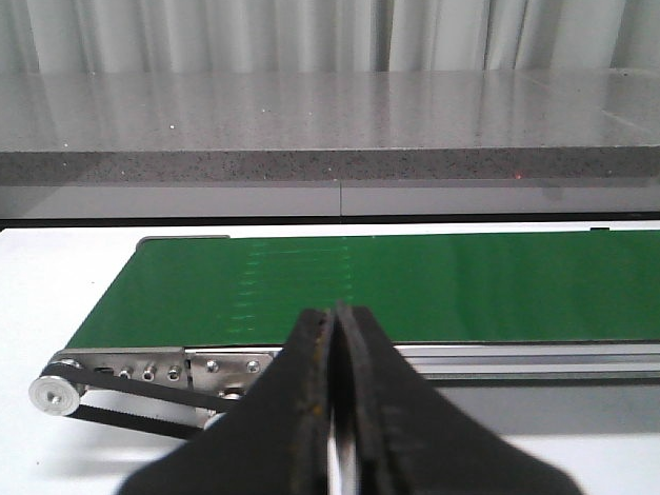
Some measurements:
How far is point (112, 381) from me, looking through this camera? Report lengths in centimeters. about 29.8 cm
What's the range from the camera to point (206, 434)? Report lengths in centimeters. about 7.0 cm
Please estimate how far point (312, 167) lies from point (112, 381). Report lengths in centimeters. about 36.0 cm
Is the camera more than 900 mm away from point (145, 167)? no
